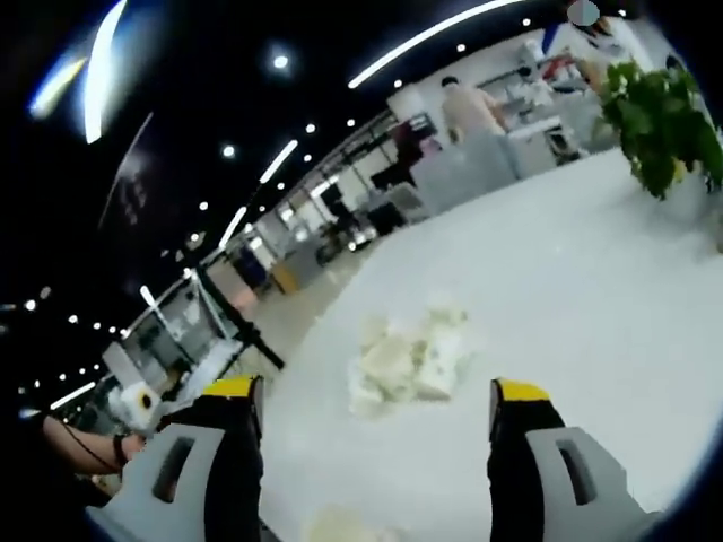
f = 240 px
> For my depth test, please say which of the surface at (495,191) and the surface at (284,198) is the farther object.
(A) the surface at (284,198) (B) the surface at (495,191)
(A) the surface at (284,198)
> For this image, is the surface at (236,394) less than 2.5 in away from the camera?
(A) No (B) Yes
(A) No
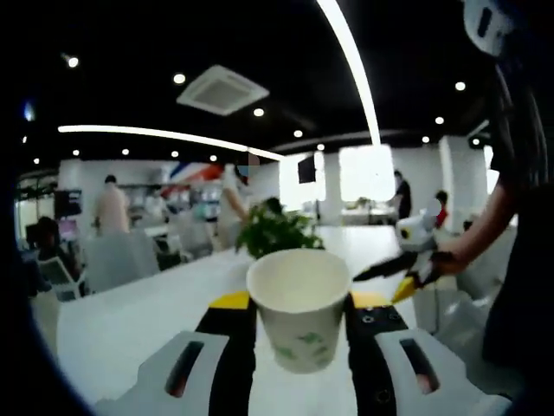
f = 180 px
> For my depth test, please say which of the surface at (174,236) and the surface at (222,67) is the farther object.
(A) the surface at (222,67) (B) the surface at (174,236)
(B) the surface at (174,236)
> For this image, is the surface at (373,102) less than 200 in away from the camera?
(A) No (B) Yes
(B) Yes
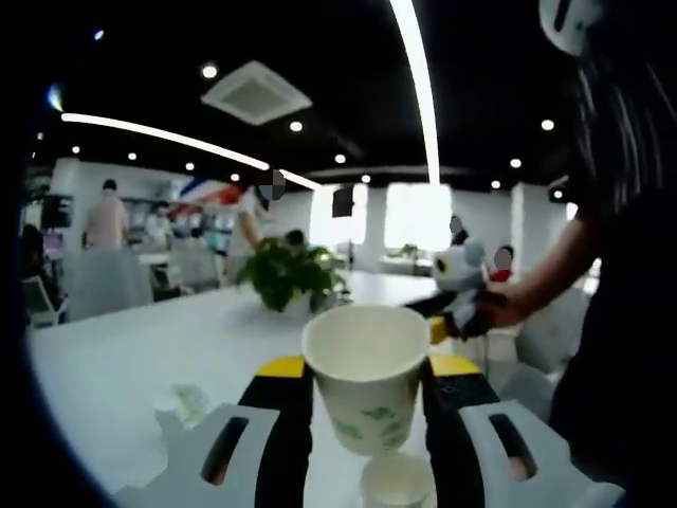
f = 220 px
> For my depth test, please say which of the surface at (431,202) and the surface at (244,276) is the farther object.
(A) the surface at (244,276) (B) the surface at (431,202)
(B) the surface at (431,202)
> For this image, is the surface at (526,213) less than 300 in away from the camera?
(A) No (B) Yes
(B) Yes
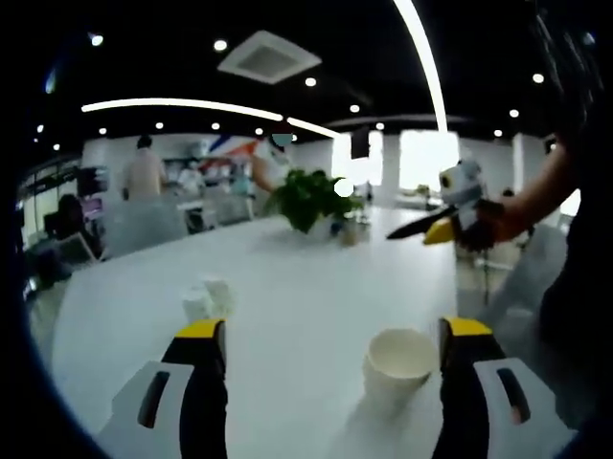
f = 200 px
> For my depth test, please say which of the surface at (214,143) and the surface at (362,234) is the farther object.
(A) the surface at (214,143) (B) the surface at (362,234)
(A) the surface at (214,143)
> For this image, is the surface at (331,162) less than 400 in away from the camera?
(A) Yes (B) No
(A) Yes
